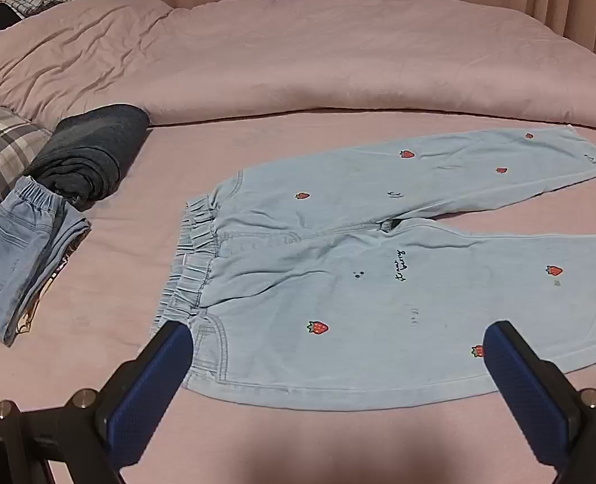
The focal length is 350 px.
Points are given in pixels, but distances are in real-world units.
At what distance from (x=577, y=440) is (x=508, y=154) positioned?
1.698ft

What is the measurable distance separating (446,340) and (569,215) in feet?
0.890

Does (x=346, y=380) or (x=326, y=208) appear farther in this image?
(x=326, y=208)

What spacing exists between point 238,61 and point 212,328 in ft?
1.809

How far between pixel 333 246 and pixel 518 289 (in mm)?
202

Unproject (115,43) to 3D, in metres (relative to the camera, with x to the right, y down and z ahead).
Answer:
(-0.565, -0.574, 0.818)

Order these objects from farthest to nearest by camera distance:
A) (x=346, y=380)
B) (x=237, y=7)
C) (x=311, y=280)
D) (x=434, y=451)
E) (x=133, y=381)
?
(x=237, y=7) > (x=311, y=280) > (x=346, y=380) > (x=434, y=451) > (x=133, y=381)

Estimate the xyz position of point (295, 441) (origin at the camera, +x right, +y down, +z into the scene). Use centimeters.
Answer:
(-0.6, 15.7, 24.5)

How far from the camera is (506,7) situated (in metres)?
0.984

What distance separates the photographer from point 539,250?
33.2cm

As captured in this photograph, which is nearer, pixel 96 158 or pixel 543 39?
pixel 96 158

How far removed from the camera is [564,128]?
498 mm

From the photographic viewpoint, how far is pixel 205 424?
260mm

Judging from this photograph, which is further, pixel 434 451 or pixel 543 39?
pixel 543 39

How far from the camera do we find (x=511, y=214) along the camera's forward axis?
378 mm

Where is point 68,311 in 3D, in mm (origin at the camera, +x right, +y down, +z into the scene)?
(-286, 88, 359)

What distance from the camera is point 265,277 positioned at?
0.351 meters

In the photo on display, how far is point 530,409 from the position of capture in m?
0.069

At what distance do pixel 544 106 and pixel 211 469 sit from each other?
740mm

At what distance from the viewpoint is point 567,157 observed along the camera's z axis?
1.446ft

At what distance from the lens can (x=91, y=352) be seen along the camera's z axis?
0.319 metres

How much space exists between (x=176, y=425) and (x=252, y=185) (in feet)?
0.983

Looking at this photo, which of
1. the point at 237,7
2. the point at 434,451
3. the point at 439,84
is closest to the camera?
the point at 434,451
